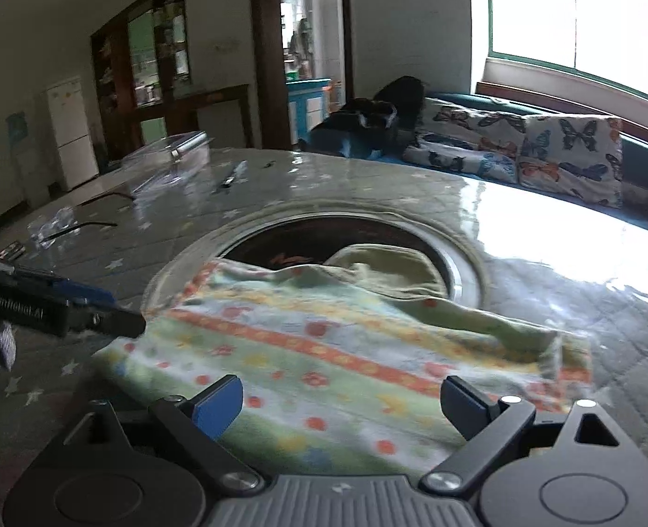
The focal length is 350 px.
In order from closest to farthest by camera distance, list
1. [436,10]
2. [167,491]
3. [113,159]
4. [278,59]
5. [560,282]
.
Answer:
[167,491]
[560,282]
[436,10]
[278,59]
[113,159]

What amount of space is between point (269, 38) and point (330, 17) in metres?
1.407

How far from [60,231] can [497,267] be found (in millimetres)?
650

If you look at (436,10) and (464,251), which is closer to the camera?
(464,251)

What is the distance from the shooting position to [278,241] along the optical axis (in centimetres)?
38.5

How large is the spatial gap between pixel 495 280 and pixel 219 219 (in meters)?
0.342

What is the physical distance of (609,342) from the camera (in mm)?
209

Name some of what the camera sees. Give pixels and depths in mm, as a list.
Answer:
- cloth (341,346): 207 mm

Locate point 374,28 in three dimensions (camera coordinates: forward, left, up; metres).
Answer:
(1.795, -0.286, 1.490)

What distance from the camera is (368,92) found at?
2002 millimetres

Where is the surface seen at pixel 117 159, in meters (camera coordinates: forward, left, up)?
(3.891, 2.763, 1.450)

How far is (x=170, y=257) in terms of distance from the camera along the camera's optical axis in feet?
1.214

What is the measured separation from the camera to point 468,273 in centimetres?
30.9

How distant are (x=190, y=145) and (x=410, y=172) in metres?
0.410

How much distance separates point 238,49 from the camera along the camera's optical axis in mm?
2407

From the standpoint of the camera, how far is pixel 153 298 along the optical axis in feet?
0.997

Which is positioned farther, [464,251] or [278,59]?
[278,59]

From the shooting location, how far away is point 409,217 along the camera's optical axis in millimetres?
416
